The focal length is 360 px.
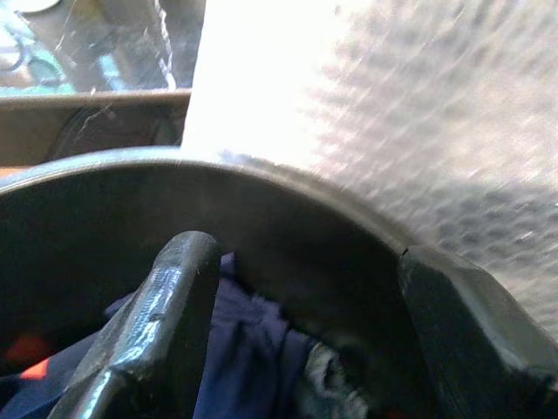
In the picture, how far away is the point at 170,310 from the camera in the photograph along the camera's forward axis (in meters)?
0.064

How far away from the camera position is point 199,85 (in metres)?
0.179

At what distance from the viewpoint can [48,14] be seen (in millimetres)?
446

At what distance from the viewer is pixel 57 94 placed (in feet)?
1.119

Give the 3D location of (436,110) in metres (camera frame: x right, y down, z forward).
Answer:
(0.050, -0.032, 0.116)

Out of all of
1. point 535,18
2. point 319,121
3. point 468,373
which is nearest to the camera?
point 468,373

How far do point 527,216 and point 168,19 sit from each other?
40.6cm

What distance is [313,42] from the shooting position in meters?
0.111

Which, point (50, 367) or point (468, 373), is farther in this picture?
point (50, 367)

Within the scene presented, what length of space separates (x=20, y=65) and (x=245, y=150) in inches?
14.40

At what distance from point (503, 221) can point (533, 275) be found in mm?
33

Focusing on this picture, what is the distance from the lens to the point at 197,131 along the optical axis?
0.644ft

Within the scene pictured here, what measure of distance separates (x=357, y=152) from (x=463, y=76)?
0.043 m

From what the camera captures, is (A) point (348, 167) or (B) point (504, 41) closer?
(B) point (504, 41)

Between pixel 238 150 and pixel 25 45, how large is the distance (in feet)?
1.293

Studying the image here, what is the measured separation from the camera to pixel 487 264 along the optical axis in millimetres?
155

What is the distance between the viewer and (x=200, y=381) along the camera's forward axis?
80 millimetres

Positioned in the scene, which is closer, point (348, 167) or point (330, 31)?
point (330, 31)

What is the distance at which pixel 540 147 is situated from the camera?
12.2cm

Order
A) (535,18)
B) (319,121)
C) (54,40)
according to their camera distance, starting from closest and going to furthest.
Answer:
(535,18) → (319,121) → (54,40)

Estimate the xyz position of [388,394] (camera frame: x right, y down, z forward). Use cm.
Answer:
(4.5, 7.9, 15.0)

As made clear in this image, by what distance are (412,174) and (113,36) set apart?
1.291ft

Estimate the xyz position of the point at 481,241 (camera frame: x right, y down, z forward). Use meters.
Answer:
(0.084, 0.013, 0.149)
